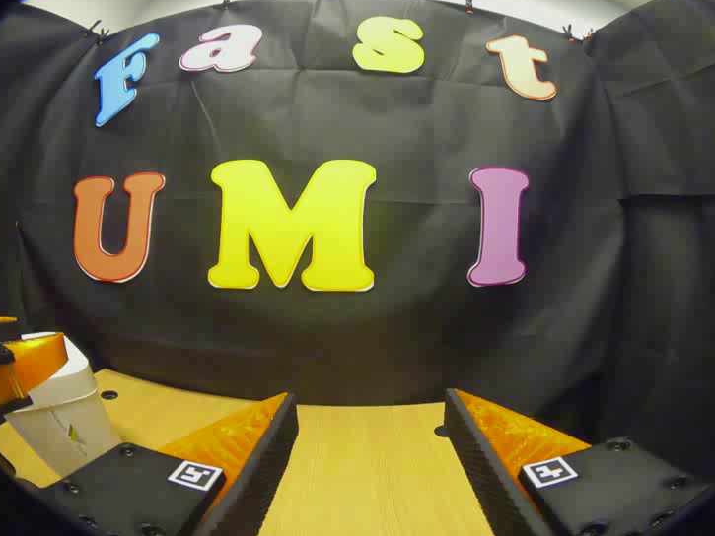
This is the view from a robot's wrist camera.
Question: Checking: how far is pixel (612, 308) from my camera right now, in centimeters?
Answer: 64.9 cm.

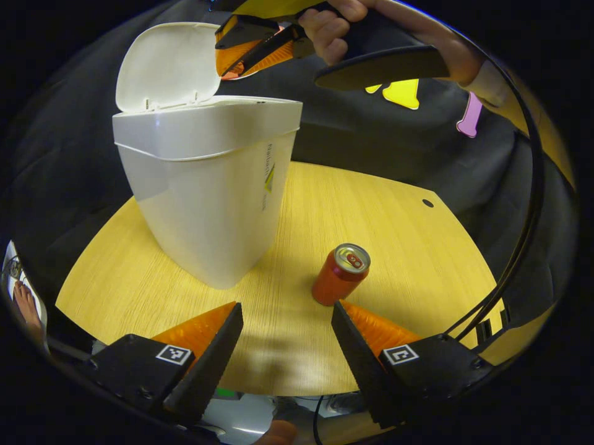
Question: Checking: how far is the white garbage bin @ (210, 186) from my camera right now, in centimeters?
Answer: 14.6 cm.

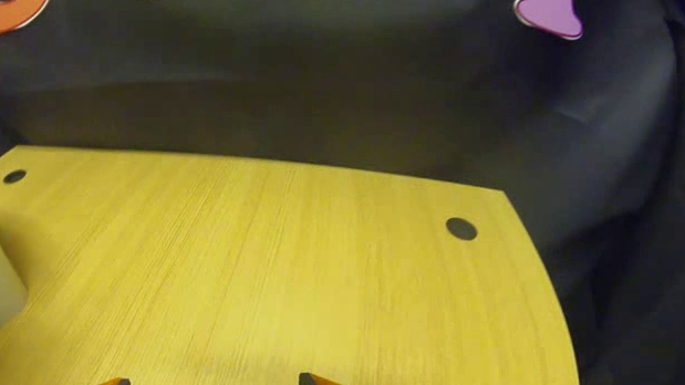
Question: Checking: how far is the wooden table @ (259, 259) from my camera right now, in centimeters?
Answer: 44.5 cm.

